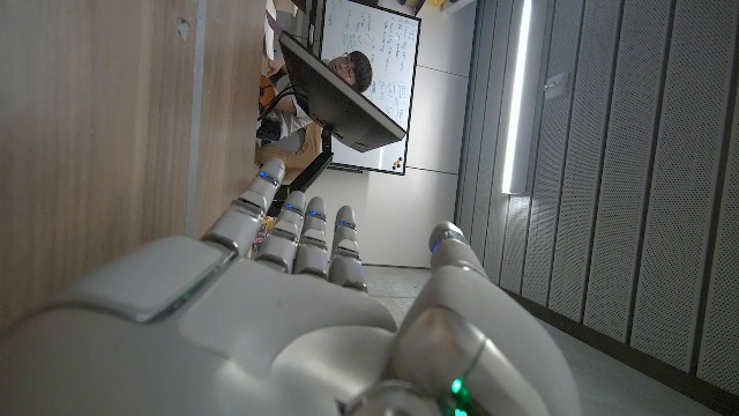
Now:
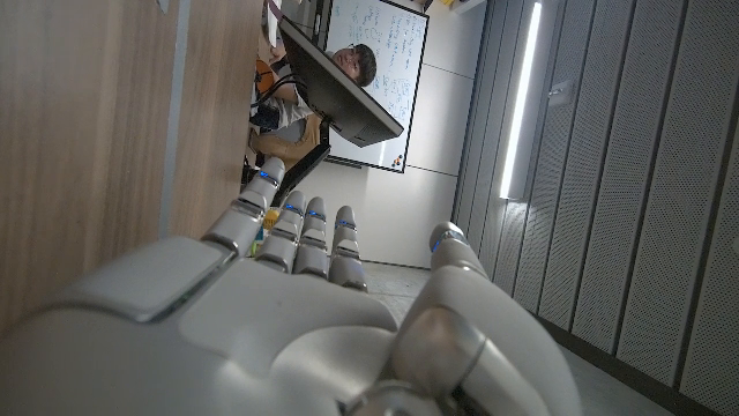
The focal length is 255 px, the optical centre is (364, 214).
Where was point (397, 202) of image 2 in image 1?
[399, 205]
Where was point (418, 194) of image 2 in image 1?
[419, 195]
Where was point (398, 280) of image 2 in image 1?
[406, 282]
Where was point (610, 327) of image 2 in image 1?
[620, 318]
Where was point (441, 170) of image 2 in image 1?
[441, 169]
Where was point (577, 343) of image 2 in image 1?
[590, 334]
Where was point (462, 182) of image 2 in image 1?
[463, 181]
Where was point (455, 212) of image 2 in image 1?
[457, 211]
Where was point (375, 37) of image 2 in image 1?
[369, 43]
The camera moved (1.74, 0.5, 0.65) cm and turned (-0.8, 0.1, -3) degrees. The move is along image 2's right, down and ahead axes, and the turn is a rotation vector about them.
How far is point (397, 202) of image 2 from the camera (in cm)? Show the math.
Same point in image 1: (399, 205)
Lens distortion: small
With the camera's turn undone = (399, 205) rotated by (0.8, -0.1, 3) degrees = (399, 203)
Parallax in x = 399 - 397 = 2 px, too small to triangulate
Depth ≈ 237.6 cm
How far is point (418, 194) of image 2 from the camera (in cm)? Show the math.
Same point in image 1: (419, 195)
Lens distortion: small
With the camera's turn undone = (419, 195) rotated by (0.8, -0.1, 3) degrees = (420, 194)
Parallax in x = 420 - 418 = 2 px, too small to triangulate
Depth ≈ 240.6 cm
